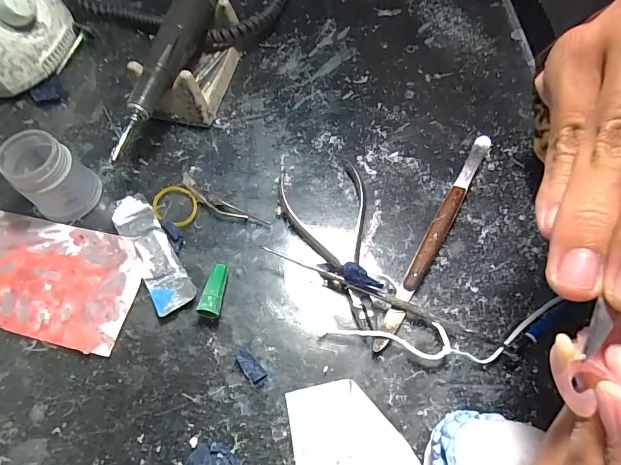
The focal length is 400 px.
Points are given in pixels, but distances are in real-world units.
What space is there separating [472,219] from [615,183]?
0.168 meters

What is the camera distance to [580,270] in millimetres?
105

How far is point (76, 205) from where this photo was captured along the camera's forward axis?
0.896 feet

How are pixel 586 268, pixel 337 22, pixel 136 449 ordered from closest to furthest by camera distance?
1. pixel 586 268
2. pixel 136 449
3. pixel 337 22

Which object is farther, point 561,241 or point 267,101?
point 267,101

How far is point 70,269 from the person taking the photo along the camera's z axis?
263 mm

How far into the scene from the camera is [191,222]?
27.8cm

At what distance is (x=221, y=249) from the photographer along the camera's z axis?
270 mm

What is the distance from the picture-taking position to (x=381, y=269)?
0.852 ft

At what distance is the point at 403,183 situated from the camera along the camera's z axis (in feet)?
0.946

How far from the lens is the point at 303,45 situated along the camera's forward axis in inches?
13.80

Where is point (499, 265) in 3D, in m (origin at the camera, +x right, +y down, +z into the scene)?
(0.121, 0.021, 0.260)

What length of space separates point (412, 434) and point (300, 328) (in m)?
0.084

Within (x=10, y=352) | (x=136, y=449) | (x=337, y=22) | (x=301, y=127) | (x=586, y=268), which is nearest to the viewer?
(x=586, y=268)

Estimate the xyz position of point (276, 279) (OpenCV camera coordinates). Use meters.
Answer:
(-0.022, 0.030, 0.260)

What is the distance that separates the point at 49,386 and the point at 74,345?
1.03 inches

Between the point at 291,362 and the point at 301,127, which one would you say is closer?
the point at 291,362

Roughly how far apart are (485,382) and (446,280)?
0.204 feet

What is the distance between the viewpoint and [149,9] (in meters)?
0.375

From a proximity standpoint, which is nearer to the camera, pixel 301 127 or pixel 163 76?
pixel 163 76

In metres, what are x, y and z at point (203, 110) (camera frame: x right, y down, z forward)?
(-0.081, -0.093, 0.301)

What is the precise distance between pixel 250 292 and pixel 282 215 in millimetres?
58

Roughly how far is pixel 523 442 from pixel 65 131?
1.187 ft
